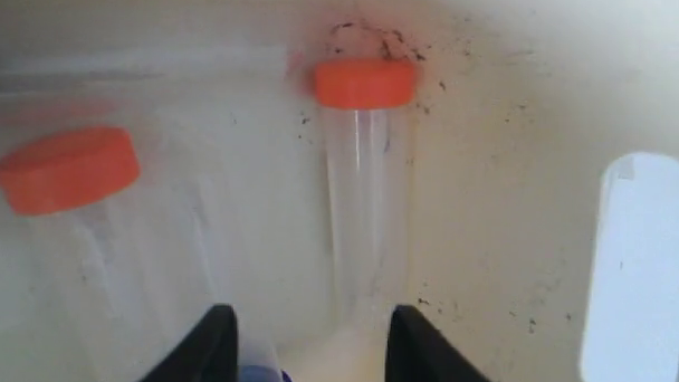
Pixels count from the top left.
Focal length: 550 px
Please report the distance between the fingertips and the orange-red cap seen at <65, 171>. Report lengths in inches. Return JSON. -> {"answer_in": 3.2}
